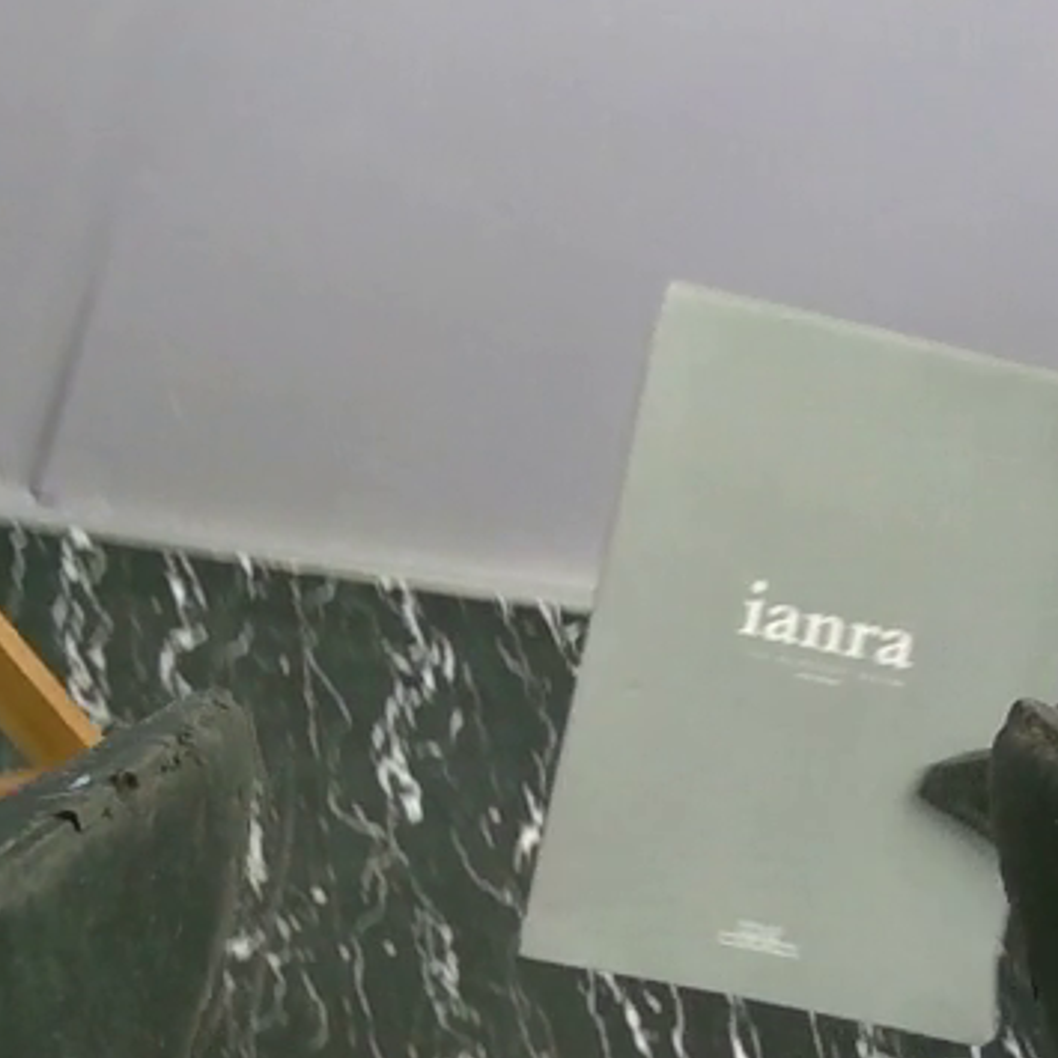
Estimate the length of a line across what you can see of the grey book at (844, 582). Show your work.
True size: about 22.0 cm
Endpoints: (755, 996), (898, 335)
Size in the image = sqrt((898 - 755)^2 + (996 - 335)^2) = 676 px
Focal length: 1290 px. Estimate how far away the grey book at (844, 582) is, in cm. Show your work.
Depth = focal length * true size / size in the image = 1290 * 22.0 / 676 = 42.0 cm
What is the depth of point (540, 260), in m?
0.806
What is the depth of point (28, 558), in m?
0.776
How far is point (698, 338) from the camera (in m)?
0.407
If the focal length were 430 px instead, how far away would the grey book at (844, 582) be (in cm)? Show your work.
Depth = focal length * true size / size in the image = 430 * 22.0 / 676 = 14.0 cm
